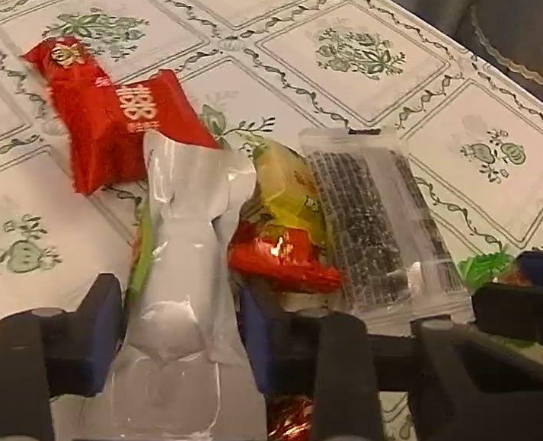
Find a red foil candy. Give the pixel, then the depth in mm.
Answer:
(281, 259), 169 mm

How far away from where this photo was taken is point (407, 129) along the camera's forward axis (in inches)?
9.52

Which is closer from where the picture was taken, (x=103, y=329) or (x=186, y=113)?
(x=103, y=329)

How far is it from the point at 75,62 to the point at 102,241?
3.13 inches

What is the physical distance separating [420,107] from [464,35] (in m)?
0.980

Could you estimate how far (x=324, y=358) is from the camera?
0.088 m

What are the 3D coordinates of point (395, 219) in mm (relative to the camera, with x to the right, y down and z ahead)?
(41, 0, 184)

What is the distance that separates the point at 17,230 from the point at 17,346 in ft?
0.330

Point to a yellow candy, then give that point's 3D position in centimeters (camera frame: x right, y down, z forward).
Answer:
[289,187], at (0.6, -1.1, 18.7)

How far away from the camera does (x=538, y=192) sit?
9.24 inches

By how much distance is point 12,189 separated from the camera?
181 mm

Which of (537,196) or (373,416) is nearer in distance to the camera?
(373,416)

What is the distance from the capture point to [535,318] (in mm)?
150

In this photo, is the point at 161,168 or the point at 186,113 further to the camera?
the point at 186,113

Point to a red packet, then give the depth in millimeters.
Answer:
(114, 119), 179 millimeters

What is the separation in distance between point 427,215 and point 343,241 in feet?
0.105

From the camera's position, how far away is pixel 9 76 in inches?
8.45

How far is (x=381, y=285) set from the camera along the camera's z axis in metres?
0.170

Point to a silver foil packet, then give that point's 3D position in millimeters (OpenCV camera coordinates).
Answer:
(186, 247), at (-21, 7, 139)

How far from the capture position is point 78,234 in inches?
6.93

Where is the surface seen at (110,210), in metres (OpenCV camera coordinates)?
(-0.053, -0.003, 0.184)
